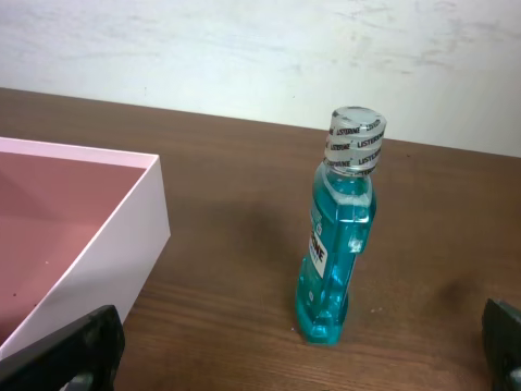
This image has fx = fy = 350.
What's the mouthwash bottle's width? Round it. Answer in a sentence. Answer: To grasp the mouthwash bottle, the gripper must open about 4 centimetres.
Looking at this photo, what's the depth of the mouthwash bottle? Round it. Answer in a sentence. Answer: Looking through the camera, the mouthwash bottle is about 21 centimetres away.
